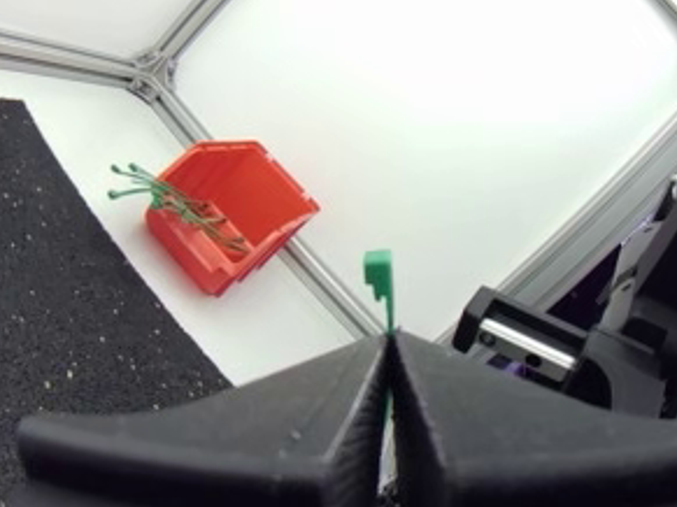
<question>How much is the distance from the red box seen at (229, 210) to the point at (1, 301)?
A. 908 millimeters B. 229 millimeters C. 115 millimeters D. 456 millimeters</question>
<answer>D</answer>
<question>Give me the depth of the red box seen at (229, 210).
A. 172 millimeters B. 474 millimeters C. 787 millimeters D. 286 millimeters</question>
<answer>C</answer>
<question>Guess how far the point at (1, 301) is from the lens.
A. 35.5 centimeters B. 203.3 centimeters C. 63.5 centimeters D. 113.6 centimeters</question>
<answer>A</answer>
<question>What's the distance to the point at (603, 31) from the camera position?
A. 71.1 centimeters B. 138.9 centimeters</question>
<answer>A</answer>
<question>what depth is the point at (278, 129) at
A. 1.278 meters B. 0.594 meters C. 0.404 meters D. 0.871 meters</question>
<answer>D</answer>
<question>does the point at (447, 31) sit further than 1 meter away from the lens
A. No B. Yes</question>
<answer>A</answer>
